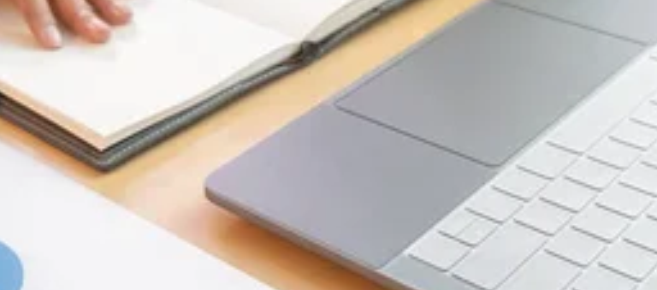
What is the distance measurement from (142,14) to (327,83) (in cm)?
14

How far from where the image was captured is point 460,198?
59 centimetres

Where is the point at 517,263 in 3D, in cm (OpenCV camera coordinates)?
(8, 5, 55)

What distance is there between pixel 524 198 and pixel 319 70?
8.1 inches

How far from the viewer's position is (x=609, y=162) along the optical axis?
618mm

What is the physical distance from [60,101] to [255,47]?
133 mm

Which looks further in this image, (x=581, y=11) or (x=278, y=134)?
(x=581, y=11)

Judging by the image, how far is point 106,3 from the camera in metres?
0.77

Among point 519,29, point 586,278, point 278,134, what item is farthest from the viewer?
point 519,29

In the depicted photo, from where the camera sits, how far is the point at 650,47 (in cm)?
74

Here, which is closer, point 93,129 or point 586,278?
point 586,278

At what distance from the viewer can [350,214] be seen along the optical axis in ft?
1.91

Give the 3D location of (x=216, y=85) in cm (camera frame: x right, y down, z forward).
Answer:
(-7, -4, 70)

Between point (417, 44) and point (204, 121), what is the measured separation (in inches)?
5.8

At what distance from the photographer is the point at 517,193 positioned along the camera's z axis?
593 millimetres

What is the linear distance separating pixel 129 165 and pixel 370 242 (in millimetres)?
163

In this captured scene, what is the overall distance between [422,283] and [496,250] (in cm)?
4

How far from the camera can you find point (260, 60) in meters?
0.73

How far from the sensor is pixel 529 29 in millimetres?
765

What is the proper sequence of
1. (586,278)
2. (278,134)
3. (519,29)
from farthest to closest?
(519,29), (278,134), (586,278)

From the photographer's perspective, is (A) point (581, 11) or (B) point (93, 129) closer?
(B) point (93, 129)

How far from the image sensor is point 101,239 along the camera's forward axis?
0.59m

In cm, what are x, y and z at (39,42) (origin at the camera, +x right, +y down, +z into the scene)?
(-19, -7, 74)
